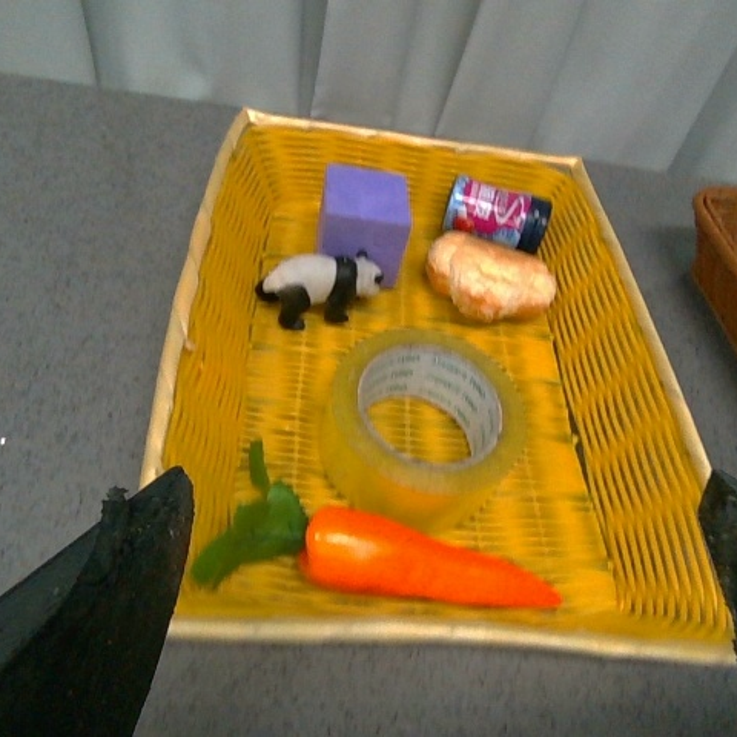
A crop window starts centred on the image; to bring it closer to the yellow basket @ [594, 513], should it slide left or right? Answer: Right
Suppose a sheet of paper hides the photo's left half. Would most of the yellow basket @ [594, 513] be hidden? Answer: No
